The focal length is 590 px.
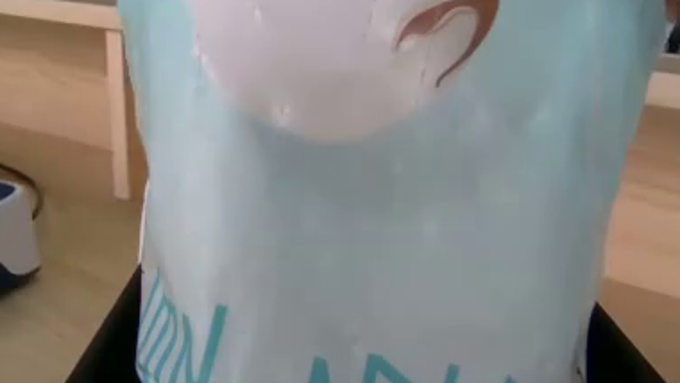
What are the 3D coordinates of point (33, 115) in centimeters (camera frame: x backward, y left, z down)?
(-75.9, 40.7, -10.1)

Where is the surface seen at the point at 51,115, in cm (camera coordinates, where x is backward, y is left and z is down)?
(-74.2, 37.4, -9.8)

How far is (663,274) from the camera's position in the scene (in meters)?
0.480

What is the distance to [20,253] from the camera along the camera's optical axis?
16.14 inches

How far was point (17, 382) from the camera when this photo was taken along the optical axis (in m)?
0.344

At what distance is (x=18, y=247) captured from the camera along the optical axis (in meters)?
0.407

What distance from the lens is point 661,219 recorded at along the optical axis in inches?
18.41

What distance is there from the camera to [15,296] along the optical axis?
16.51 inches

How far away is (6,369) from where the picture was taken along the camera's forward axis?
0.352 m

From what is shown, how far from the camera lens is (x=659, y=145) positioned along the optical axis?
453 millimetres

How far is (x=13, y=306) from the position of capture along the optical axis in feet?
1.340
